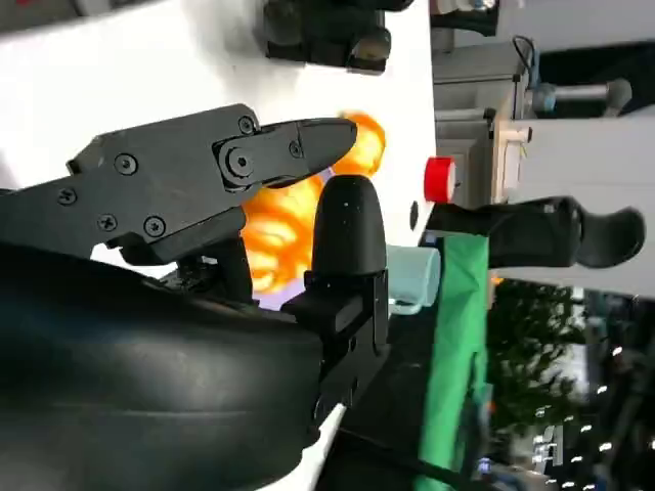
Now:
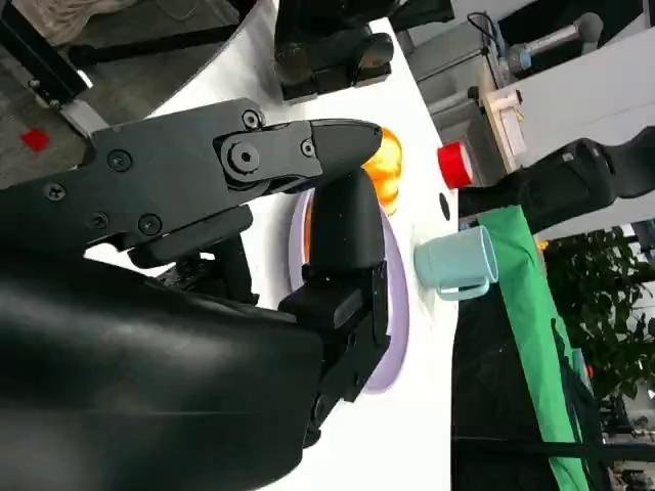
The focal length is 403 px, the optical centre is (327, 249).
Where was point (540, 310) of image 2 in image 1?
[467, 341]
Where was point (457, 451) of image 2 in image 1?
[338, 444]
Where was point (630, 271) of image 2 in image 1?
[565, 329]
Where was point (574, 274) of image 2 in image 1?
[516, 315]
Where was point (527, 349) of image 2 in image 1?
[440, 372]
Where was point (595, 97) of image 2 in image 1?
[596, 162]
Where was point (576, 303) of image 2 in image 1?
[508, 341]
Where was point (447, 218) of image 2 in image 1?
[412, 228]
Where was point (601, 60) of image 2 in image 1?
[617, 130]
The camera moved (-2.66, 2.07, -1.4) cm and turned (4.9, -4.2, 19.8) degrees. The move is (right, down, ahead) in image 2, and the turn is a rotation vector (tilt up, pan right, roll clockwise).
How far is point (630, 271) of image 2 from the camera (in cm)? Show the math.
Match in image 1: (565, 329)
Lens distortion: small
Without the rotation = (565, 329) rotated by (-4.9, 4.2, -19.8) degrees = (630, 273)
Parallax in y = 273 - 271 = 2 px, too small to triangulate
Depth by eye ≈ 365.2 cm
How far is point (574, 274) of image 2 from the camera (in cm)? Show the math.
Match in image 1: (516, 315)
Lens distortion: small
Without the rotation = (516, 315) rotated by (-4.9, 4.2, -19.8) degrees = (573, 276)
Parallax in y = 276 - 274 = 2 px, too small to triangulate
Depth by eye ≈ 368.1 cm
